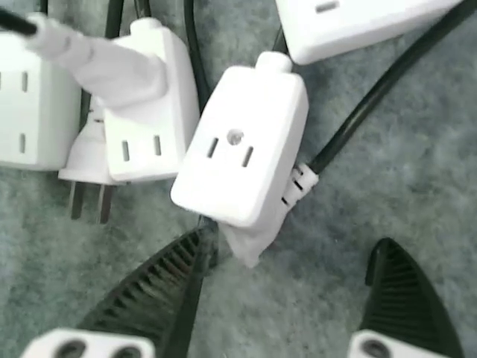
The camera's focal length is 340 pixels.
Input: Interpolating halfway from the white outlet socket toward the loose two-prong plug, is the new point to the right or left of where you started?
Output: left
Input: Which piece, right or left, would the loose two-prong plug land in if the picture were sliced top to bottom at a point between the white outlet socket and the loose two-prong plug?
Output: left
